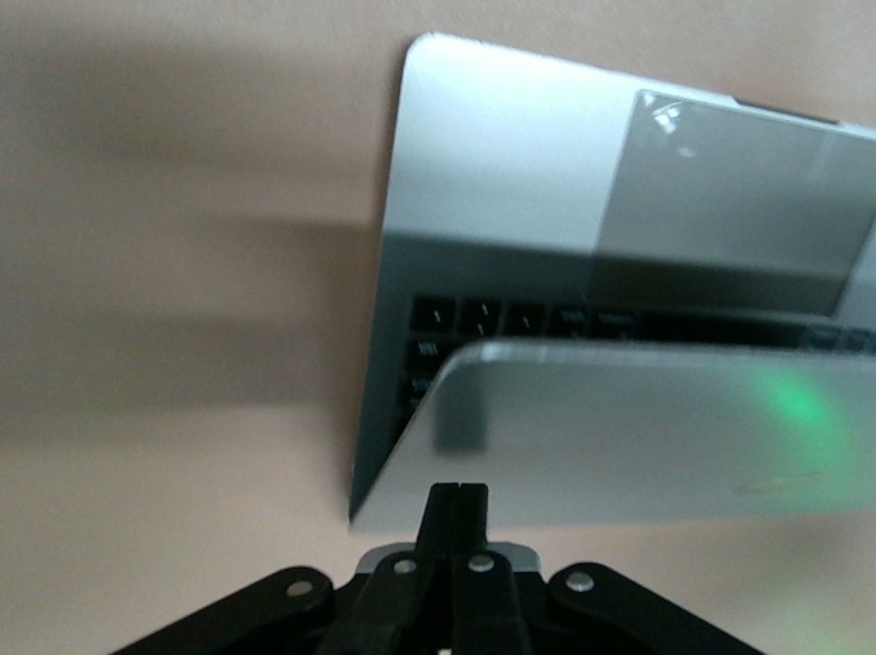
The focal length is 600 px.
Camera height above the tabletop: 0.213 meters
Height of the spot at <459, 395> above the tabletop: 0.086 meters
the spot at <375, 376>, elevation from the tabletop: 0.000 meters
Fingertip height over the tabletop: 0.093 meters
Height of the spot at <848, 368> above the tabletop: 0.097 meters
